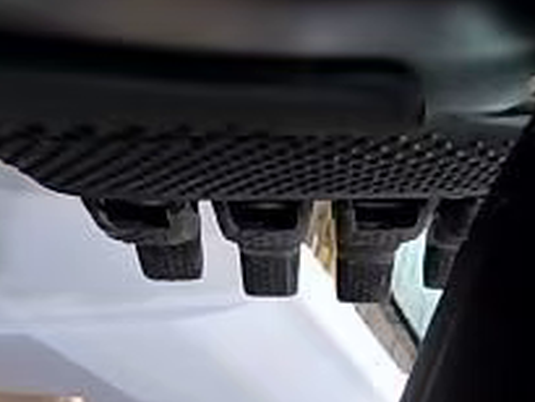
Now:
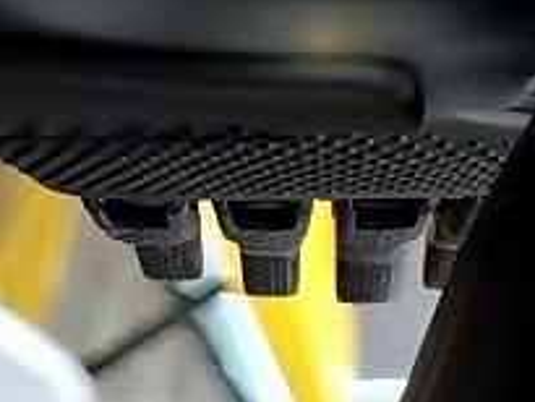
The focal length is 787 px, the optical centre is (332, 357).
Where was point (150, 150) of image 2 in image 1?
on the gripper
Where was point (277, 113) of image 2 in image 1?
on the gripper
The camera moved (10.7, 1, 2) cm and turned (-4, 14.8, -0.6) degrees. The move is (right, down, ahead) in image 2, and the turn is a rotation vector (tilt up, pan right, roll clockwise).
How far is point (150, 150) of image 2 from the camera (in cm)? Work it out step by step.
Same point in image 1: it moves with the camera, so can't triangulate
Depth by eye ≈ 8.1 cm
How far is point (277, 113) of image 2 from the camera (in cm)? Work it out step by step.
Same point in image 1: it moves with the camera, so can't triangulate
Depth by eye ≈ 6.1 cm
